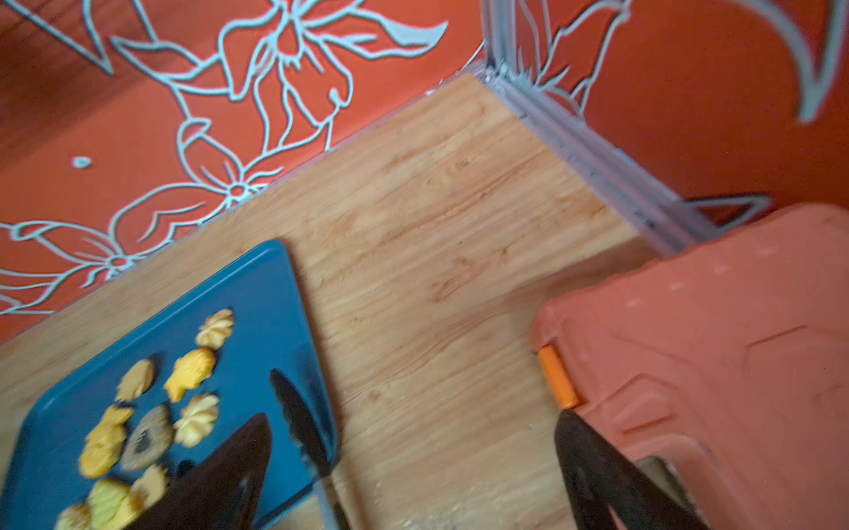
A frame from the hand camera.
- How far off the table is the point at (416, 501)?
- 0.0cm
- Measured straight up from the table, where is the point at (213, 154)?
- 5.5cm
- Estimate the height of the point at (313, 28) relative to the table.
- 12.0cm
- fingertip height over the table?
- 15.4cm
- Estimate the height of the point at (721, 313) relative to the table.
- 5.5cm
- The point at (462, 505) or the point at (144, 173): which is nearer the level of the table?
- The point at (462, 505)
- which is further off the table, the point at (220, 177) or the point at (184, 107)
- The point at (184, 107)
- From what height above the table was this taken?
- 25.6cm
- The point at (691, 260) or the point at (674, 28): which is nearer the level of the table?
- The point at (691, 260)
